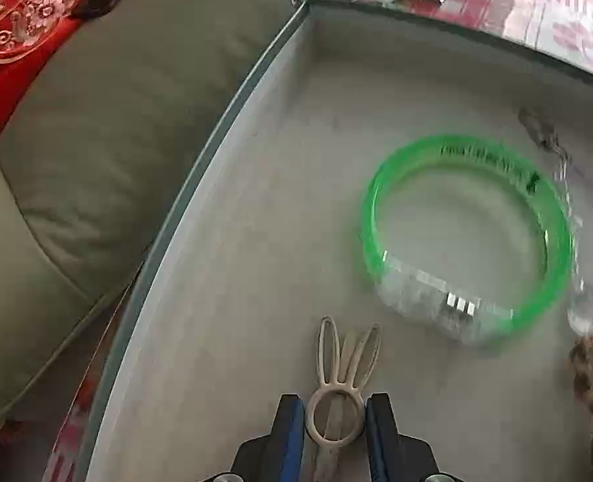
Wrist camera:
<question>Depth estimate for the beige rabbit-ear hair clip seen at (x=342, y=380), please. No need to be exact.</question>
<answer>about 12 cm</answer>
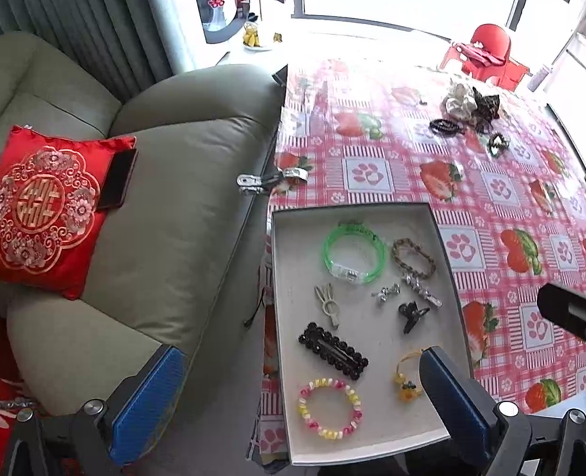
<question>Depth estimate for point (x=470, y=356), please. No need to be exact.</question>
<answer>about 25 cm</answer>
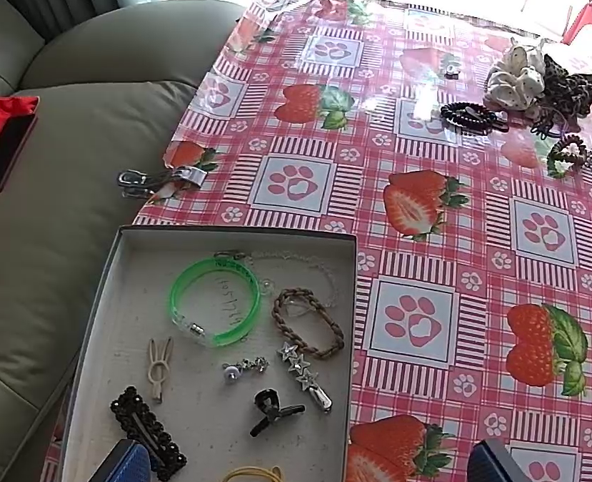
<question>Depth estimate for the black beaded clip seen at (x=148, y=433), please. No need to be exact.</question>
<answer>about 29 cm</answer>
